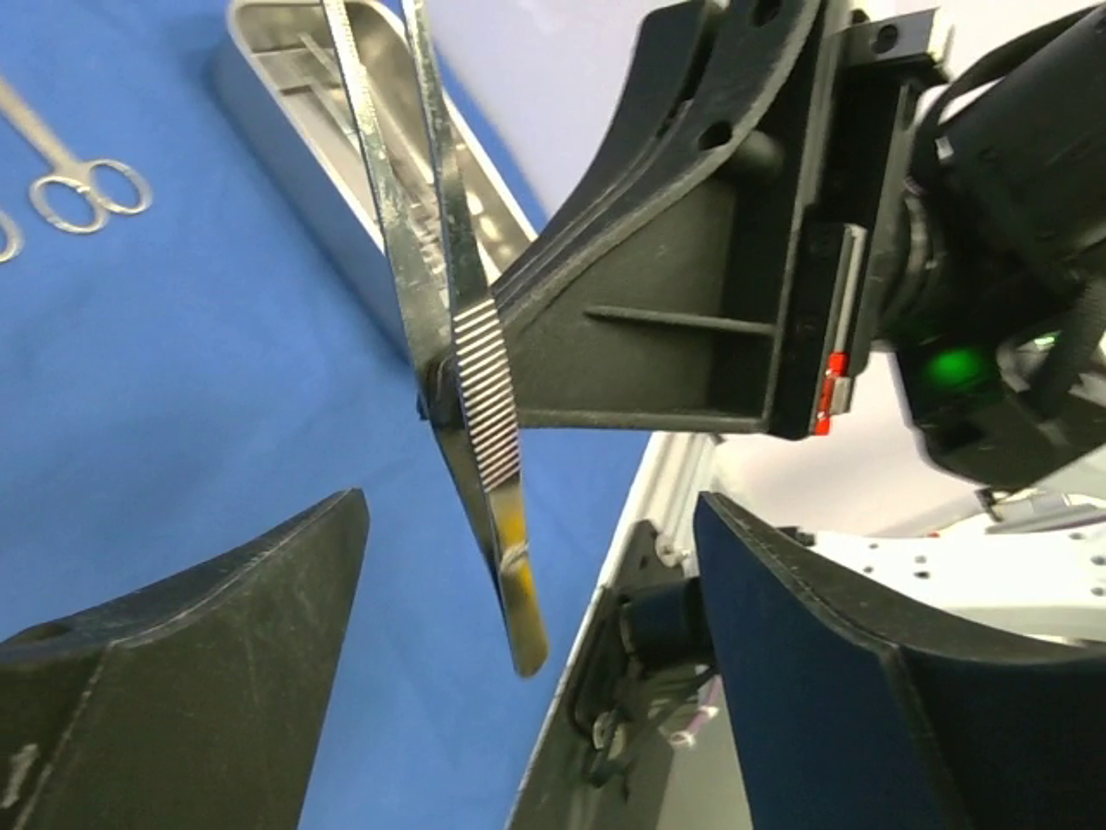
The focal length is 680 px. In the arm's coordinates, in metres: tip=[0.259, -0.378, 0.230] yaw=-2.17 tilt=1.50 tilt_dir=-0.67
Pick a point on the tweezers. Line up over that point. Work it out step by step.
Tweezers: at (481, 453)
Where the gripper would land: (148, 666)
Error right in the image ≈ -0.029 m (measured in the arm's xy plane; from this camera angle, the point appears right of the landing spot)
Error up in the image ≈ -0.005 m (measured in the arm's xy plane; from this camera angle, the point appears above the landing spot)
Image right, in the arm's axes = (cos(yaw), sin(yaw)) = (cos(-2.17), sin(-2.17)) = (-0.564, -0.826)
Image up, in the arm's axes = (-sin(yaw), cos(yaw)) = (0.826, -0.564)
Move = error right × image right + error up × image up = -0.029 × (-0.564, -0.826) + (-0.005) × (0.826, -0.564) = (0.012, 0.027) m
Goal = tip + move = (0.259, -0.378) + (0.012, 0.027) = (0.271, -0.351) m
Distance to move = √(0.012² + 0.027²) = 0.030 m
Already lined up (within 0.02 m)? 0.030 ≥ 0.02, so no
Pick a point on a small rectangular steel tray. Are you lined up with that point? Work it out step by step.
Small rectangular steel tray: at (298, 128)
Where the gripper would land: (148, 666)
Error right in the image ≈ -0.032 m (measured in the arm's xy plane; from this camera angle, the point appears right of the landing spot)
Error up in the image ≈ 0.269 m
Image right, in the arm's axes = (cos(yaw), sin(yaw)) = (cos(-2.17), sin(-2.17)) = (-0.564, -0.826)
Image up, in the arm's axes = (-sin(yaw), cos(yaw)) = (0.826, -0.564)
Move = error right × image right + error up × image up = -0.032 × (-0.564, -0.826) + 0.269 × (0.826, -0.564) = (0.240, -0.125) m
Goal = tip + move = (0.259, -0.378) + (0.240, -0.125) = (0.499, -0.503) m
Distance to move = √(0.240² + (-0.125)²) = 0.271 m
Lined up (within 0.02 m)? 0.271 ≥ 0.02, so no
